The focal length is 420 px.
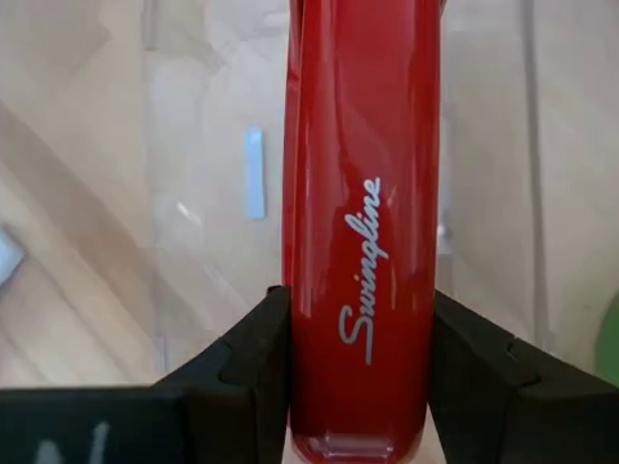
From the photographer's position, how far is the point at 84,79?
22.4cm

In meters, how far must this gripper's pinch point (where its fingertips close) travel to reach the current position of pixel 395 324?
0.026

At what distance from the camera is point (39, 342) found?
8.87 inches

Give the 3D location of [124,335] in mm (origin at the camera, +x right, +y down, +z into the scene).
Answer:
(-96, 54, 217)

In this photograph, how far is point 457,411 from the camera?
77 mm

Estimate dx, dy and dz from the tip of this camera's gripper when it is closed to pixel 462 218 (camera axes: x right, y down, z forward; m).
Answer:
(0.057, -0.026, 0.079)

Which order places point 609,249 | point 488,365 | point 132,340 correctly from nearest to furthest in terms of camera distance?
point 488,365, point 609,249, point 132,340

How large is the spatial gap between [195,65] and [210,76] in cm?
1.1

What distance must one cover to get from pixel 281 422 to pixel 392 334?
2.8 centimetres

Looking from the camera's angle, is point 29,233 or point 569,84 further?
point 29,233

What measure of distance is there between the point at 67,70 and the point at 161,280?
0.125 metres

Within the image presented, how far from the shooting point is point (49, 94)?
8.95 inches

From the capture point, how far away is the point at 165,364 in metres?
0.212

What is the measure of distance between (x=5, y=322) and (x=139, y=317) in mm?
81

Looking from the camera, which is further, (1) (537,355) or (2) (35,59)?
(2) (35,59)

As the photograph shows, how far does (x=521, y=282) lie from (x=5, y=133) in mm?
277

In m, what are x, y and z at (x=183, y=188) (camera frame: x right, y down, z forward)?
(-0.063, -0.022, 0.212)

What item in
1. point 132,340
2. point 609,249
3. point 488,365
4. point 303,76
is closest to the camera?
point 488,365

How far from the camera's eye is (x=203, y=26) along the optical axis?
21.2cm

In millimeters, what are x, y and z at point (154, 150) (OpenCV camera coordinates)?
(-80, -42, 215)

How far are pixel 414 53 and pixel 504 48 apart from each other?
0.427 feet

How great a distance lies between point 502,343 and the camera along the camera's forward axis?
0.072 m

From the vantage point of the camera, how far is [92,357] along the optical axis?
22.0 cm

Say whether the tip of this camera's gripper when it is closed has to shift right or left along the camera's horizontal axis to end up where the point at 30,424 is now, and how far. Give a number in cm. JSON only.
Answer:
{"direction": "left", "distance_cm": 3.7}

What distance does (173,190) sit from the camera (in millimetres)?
213

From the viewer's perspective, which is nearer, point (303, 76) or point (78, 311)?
point (303, 76)

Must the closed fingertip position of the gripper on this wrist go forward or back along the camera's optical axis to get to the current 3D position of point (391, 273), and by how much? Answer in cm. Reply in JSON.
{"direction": "back", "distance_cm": 2.6}
